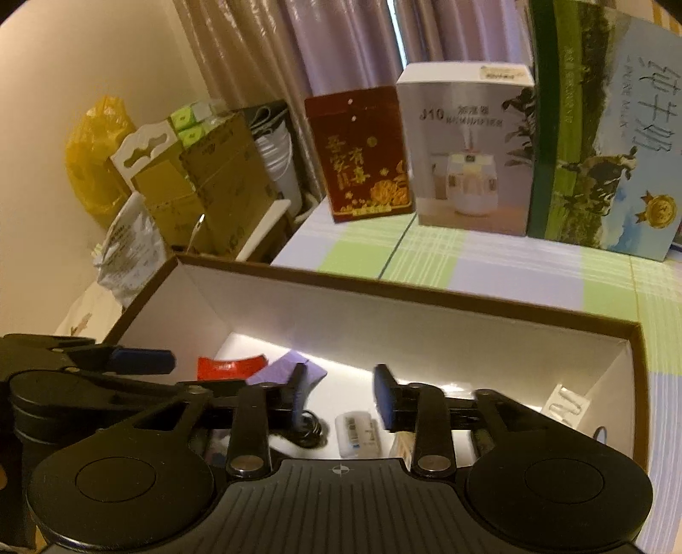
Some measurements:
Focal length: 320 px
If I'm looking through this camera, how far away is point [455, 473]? Estimated at 5.5 centimeters.
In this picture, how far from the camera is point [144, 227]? Maybe 80.6 centimeters.
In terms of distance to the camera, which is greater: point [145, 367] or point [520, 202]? Point [520, 202] is the farther one.
